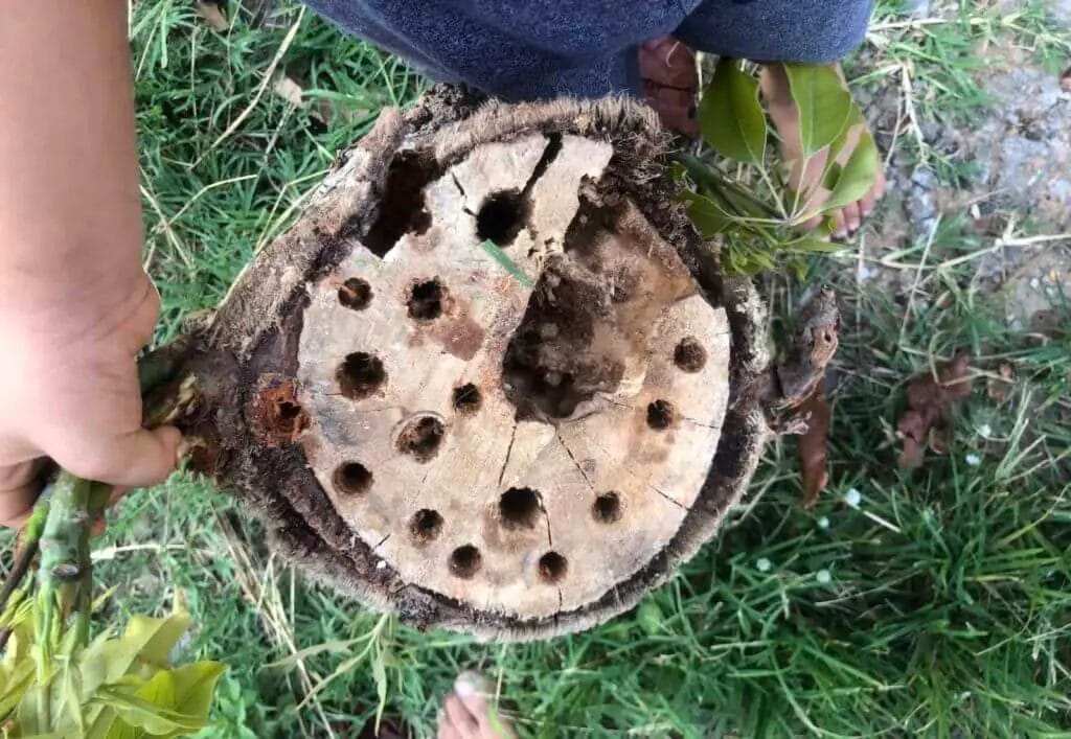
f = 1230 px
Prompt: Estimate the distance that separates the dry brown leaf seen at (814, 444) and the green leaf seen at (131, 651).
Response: 17.7 inches

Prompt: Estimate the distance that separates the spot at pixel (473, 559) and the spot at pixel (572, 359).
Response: 4.1 inches

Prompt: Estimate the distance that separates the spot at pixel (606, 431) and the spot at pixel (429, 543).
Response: 3.7 inches

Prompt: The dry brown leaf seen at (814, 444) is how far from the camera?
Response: 30.3 inches

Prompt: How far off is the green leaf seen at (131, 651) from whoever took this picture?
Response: 18.5 inches

